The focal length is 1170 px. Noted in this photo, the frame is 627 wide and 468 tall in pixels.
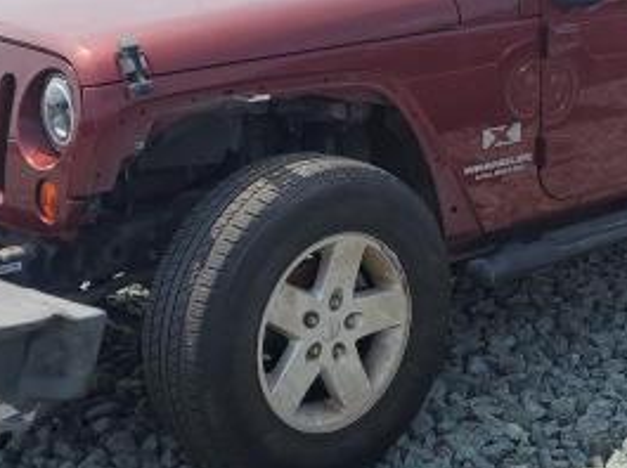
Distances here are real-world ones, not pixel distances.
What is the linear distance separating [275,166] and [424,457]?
987mm

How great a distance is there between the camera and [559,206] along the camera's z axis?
13.0ft

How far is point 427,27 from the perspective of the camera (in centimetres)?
344

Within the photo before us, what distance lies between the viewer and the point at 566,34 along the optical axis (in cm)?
377

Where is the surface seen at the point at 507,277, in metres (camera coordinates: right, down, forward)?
(0.61, 0.14, 3.68)

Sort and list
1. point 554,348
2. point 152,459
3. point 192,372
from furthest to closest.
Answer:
point 554,348 → point 152,459 → point 192,372

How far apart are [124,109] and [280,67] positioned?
47 cm

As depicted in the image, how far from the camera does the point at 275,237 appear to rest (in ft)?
9.82

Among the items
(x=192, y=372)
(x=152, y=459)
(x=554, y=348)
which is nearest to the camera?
(x=192, y=372)

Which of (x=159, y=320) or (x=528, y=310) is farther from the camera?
(x=528, y=310)

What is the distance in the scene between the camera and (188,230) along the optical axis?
121 inches

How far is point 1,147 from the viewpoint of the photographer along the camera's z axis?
3300 millimetres

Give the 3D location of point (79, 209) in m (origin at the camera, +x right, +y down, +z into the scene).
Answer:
(-0.61, -0.07, 3.09)

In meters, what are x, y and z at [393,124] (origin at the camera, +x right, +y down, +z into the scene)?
(0.25, -0.34, 3.54)

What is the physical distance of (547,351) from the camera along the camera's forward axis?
422 centimetres

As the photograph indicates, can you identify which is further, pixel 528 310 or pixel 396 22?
pixel 528 310

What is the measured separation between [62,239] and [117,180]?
8.4 inches

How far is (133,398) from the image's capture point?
12.8 feet

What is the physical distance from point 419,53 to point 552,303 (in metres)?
1.58

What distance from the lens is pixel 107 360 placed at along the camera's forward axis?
13.7 ft

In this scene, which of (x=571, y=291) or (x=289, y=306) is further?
(x=571, y=291)

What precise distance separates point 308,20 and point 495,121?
76 centimetres

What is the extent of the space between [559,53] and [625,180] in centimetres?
64
